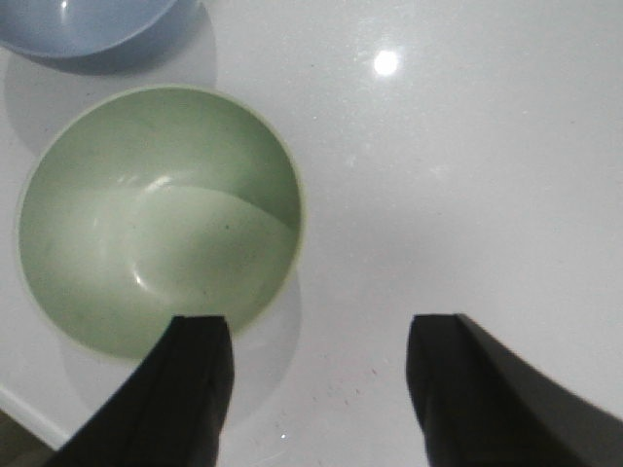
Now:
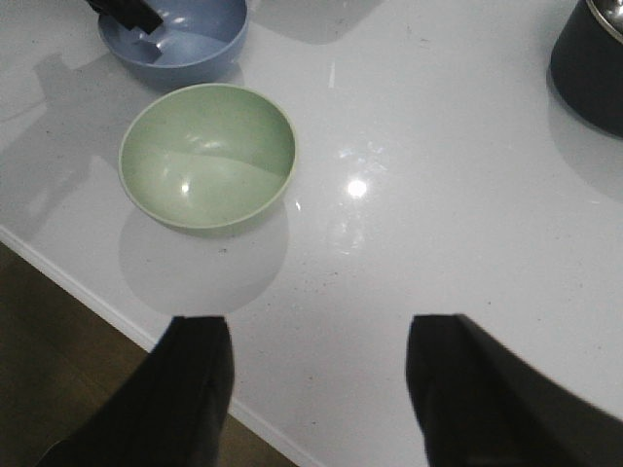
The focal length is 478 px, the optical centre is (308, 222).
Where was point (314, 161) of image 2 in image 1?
[331, 180]
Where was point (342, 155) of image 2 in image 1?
[373, 167]
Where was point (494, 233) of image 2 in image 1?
[616, 293]
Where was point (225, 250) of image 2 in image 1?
hidden
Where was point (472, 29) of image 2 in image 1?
out of view
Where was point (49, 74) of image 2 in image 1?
out of view
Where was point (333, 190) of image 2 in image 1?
[362, 230]
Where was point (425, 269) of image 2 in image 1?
hidden
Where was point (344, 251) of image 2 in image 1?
[383, 335]
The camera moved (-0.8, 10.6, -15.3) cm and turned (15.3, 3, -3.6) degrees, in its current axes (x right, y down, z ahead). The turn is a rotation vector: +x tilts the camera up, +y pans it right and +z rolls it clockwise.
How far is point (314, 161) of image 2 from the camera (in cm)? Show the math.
In image 1: (331, 180)
Lens distortion: small
With the camera's turn undone = (331, 180) rotated by (-15.3, -3, 3.6) degrees = (305, 309)
Disparity in y = 309 − 161 = 148 px
Pixels from centre = 309 − 222 = 87 px
Depth = (focal length × move down − pixels from centre × move ahead) / disparity = (478 × 10.6 − 87 × (-15.3)) / 148 = (5066.8 − (-1331.1)) / 148 = 6397.9 / 148 = 43.2 cm
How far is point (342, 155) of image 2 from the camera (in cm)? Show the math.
In image 1: (373, 167)
Lens distortion: small
With the camera's turn undone = (373, 167) rotated by (-15.3, -3, 3.6) degrees = (347, 299)
Disparity in y = 299 − 155 = 144 px
Pixels from centre = 299 − 222 = 77 px
Depth = (focal length × move down − pixels from centre × move ahead) / disparity = (478 × 10.6 − 77 × (-15.3)) / 144 = (5066.8 − (-1178.1)) / 144 = 6244.9 / 144 = 43.4 cm
